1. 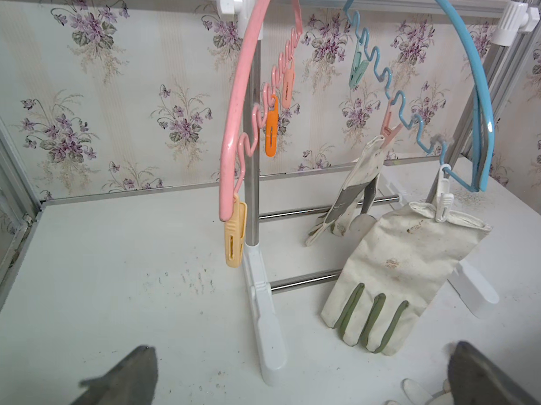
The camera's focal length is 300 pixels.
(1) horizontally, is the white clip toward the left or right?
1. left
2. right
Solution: 2
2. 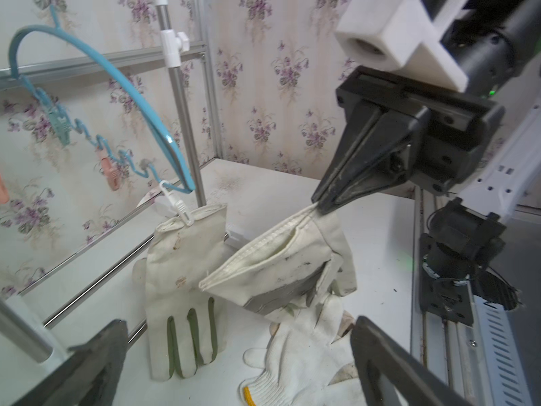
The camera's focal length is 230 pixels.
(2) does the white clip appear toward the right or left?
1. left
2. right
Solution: 1
